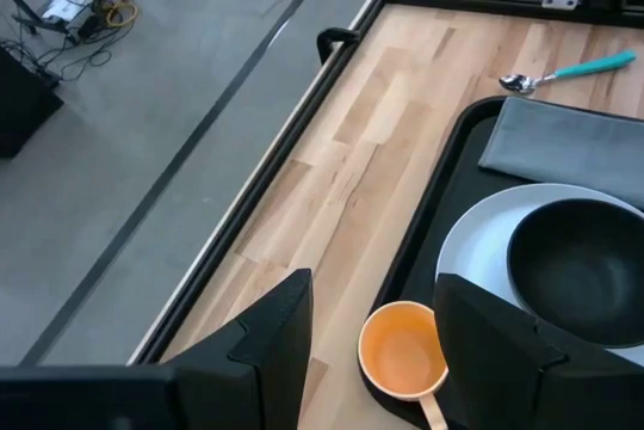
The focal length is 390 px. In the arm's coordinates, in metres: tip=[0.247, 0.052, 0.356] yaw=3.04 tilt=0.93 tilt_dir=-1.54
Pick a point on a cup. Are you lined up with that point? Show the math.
Cup: at (404, 354)
Going straight down, the gripper lands at: (406, 416)
Error right in the image ≈ 0.004 m
Error up in the image ≈ 0.061 m
Image right, in the arm's axes = (cos(yaw), sin(yaw)) = (cos(3.04), sin(3.04)) = (-0.995, 0.101)
Image up, in the arm's axes = (-sin(yaw), cos(yaw)) = (-0.101, -0.995)
Move = error right × image right + error up × image up = 0.004 × (-0.995, 0.101) + 0.061 × (-0.101, -0.995) = (-0.010, -0.060) m
New position = tip + move = (0.247, 0.052) + (-0.010, -0.060) = (0.237, -0.008) m
Distance to move = √((-0.010)² + (-0.060)²) = 0.061 m
Lined up (within 0.02 m)? 0.061 ≥ 0.02, so no
